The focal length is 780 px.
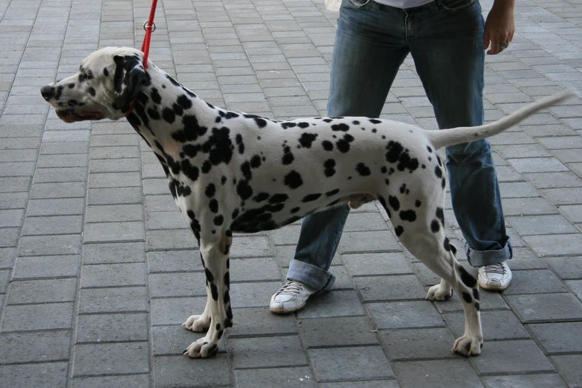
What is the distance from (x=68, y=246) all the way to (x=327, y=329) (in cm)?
172

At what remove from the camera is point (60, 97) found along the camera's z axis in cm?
321

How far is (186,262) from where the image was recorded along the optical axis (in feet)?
14.6

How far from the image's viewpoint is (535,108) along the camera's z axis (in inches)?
136

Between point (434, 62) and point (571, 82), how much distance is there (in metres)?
4.05

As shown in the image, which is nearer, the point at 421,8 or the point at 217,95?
the point at 421,8

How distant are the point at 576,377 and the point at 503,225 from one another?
1.04 metres

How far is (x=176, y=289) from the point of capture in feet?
13.8

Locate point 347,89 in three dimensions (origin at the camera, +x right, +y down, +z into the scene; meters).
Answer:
(0.29, -0.53, 3.98)

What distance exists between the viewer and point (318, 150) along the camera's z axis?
3408 millimetres

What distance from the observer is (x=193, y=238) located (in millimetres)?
4739

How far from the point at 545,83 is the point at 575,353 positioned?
4245 millimetres

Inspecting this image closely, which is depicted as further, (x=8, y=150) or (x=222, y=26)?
(x=222, y=26)

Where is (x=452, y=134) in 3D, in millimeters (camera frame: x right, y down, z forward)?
(730, -269, 3534)

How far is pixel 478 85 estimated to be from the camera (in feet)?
12.9

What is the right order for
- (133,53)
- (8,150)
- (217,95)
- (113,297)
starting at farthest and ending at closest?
(217,95)
(8,150)
(113,297)
(133,53)

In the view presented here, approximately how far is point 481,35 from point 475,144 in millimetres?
566

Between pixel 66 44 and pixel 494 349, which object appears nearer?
pixel 494 349

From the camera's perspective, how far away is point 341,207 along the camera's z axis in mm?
4067

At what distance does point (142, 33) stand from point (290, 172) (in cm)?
575

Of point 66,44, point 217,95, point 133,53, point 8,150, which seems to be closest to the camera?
point 133,53

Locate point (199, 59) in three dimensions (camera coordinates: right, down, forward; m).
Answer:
(-0.93, -1.37, 7.91)

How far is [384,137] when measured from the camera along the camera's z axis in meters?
3.41
